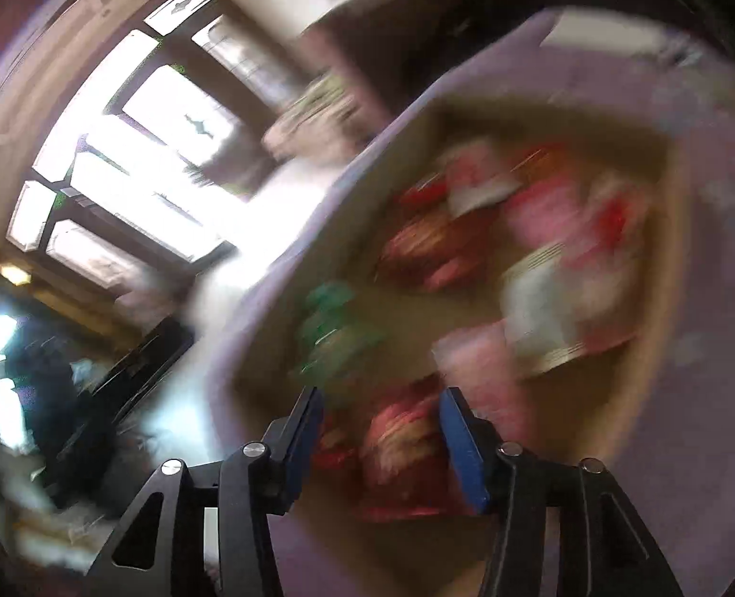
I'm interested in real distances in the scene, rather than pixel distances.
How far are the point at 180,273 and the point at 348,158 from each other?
2.076 m

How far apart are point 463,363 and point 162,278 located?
314.5 centimetres

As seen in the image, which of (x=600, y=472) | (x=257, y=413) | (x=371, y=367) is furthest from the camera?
(x=257, y=413)

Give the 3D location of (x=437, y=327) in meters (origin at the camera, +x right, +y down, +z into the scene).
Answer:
(0.042, 0.017, 0.174)

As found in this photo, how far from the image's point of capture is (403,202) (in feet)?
0.762

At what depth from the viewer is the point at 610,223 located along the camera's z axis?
12.2 cm

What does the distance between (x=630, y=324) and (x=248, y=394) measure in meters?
0.262

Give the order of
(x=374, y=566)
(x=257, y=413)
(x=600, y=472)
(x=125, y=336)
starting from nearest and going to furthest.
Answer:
(x=600, y=472) → (x=374, y=566) → (x=257, y=413) → (x=125, y=336)

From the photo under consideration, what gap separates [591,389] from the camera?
108 mm

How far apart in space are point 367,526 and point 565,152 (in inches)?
11.44

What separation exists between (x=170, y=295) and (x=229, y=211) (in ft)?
3.510

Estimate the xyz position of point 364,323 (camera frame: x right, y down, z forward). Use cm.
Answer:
(-0.2, 1.8, 20.8)

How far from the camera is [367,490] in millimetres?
143

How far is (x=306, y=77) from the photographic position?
8.009 ft

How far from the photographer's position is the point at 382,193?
0.224 meters

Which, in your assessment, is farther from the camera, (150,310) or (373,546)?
(150,310)

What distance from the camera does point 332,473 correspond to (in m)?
0.165

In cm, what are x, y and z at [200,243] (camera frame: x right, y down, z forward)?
(-164.9, -56.4, 253.9)

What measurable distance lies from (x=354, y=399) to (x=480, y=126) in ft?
0.776

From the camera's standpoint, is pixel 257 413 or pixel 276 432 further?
pixel 257 413

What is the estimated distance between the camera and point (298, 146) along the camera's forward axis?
1998 millimetres

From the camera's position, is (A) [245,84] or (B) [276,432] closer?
(B) [276,432]

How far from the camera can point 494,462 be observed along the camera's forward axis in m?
0.067
